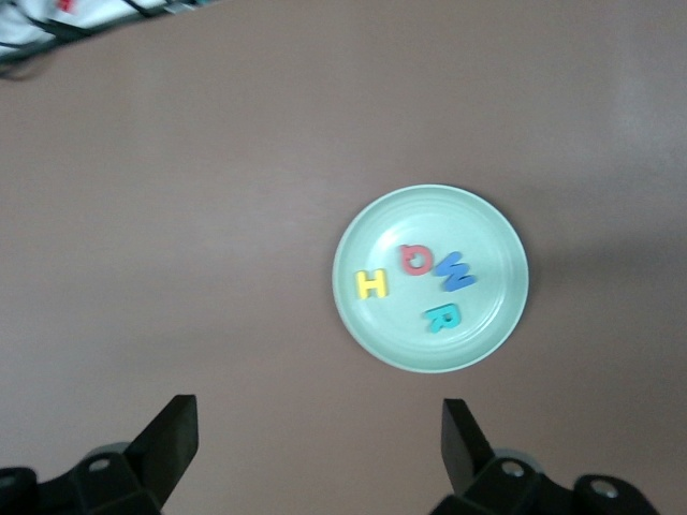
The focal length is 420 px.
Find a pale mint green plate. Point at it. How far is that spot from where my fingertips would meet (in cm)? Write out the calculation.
Where the fingertips would meet: pixel (320, 419), depth ≈ 16.4 cm
Pale mint green plate: pixel (402, 327), depth ≈ 46.6 cm
Forward = object depth - fingertip depth = 46.6 - 16.4 = 30.2 cm
Right of the fingertips ≈ 7.2 cm
Down from the fingertips ≈ 1.1 cm
Straight-line distance = √(forward² + right² + down²) = √(30.2² + 7.2² + 1.1²) = 31.1 cm
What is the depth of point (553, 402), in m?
0.451
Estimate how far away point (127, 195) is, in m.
0.515
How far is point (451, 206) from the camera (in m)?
0.435
